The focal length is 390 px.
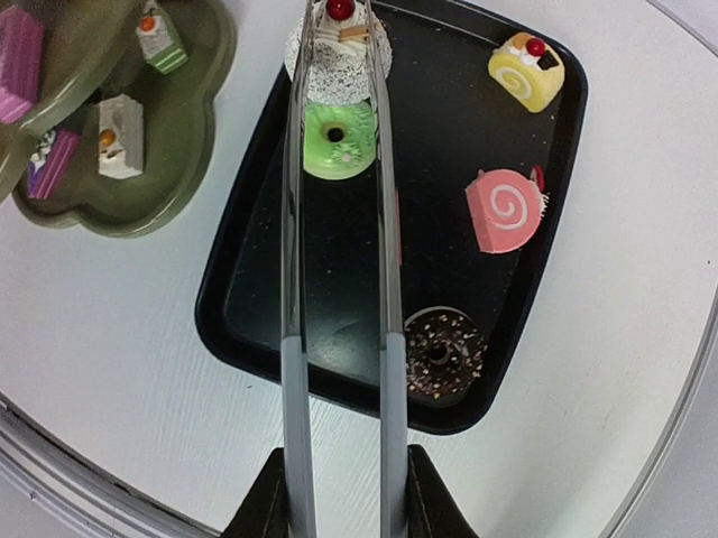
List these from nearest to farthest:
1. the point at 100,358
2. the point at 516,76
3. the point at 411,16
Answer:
the point at 516,76 → the point at 411,16 → the point at 100,358

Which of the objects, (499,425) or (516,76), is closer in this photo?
(516,76)

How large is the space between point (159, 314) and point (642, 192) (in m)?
0.45

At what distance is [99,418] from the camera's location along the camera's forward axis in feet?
1.02

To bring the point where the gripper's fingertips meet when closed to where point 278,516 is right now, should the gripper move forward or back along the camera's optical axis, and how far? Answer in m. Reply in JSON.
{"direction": "back", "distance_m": 0.023}

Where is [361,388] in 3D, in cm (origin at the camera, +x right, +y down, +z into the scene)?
(0.9, 9.4, 29.6)

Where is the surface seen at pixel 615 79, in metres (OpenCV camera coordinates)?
(0.257, -0.185, 0.282)

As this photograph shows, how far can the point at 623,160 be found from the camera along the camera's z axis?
0.937 ft

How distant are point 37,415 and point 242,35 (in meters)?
0.46

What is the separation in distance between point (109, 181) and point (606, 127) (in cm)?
45.5

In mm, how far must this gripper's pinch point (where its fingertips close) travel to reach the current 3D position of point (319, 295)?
208

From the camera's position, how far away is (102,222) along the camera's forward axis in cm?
28.9

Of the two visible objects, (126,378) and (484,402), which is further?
(126,378)

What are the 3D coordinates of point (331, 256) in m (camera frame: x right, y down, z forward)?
(-0.015, -0.010, 0.296)

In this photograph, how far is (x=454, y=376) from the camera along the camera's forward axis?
0.27 m

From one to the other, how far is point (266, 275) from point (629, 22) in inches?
17.85

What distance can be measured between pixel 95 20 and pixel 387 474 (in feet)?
0.83

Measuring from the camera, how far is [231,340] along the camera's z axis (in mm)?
297

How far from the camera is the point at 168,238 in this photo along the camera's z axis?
300 millimetres

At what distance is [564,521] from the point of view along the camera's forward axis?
0.992ft

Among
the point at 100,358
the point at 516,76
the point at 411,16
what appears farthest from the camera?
the point at 100,358

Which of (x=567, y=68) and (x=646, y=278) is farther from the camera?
(x=646, y=278)

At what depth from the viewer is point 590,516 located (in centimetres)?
30.1

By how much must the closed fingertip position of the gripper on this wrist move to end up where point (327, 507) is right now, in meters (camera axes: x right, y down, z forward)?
(-0.021, 0.166, 0.214)

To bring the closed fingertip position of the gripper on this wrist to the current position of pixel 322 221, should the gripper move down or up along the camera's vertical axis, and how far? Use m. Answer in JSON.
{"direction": "up", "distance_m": 0.089}

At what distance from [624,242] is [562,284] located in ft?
0.26

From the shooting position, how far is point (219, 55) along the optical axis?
0.28 meters
